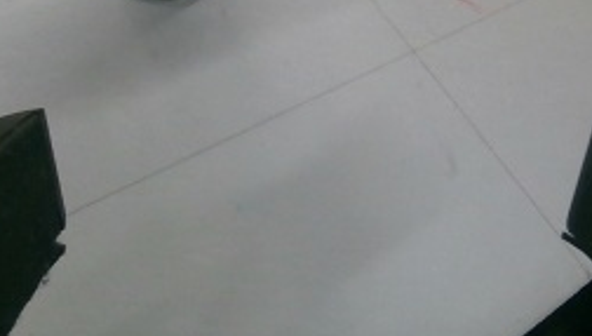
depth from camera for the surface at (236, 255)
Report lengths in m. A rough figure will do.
~0.16 metres
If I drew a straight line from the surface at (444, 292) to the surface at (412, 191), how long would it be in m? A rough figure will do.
~0.04 metres
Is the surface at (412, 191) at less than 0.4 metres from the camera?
yes
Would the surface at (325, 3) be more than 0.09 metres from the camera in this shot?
yes
